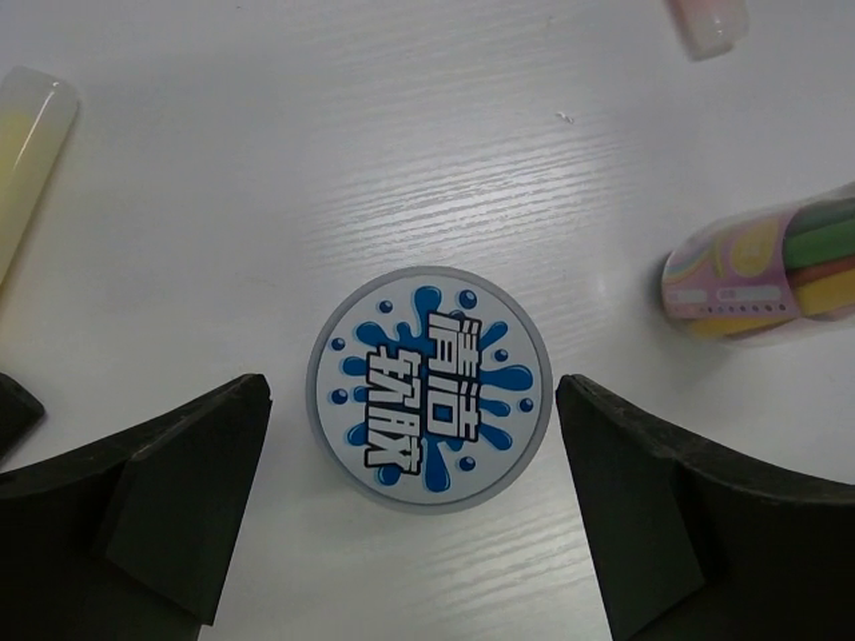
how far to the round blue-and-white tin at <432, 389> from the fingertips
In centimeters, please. 1.8 centimeters
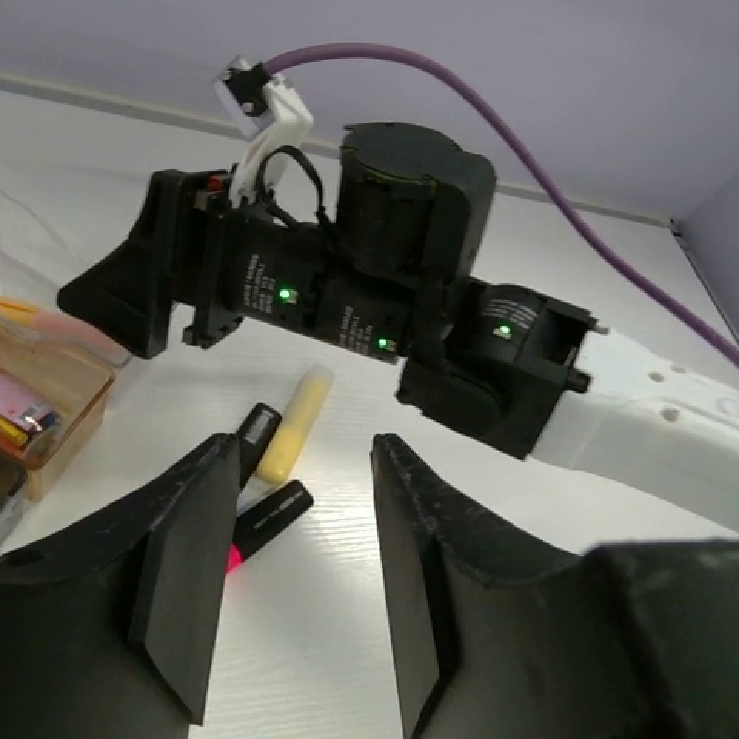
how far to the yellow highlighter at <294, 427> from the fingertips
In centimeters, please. 31.2 centimeters
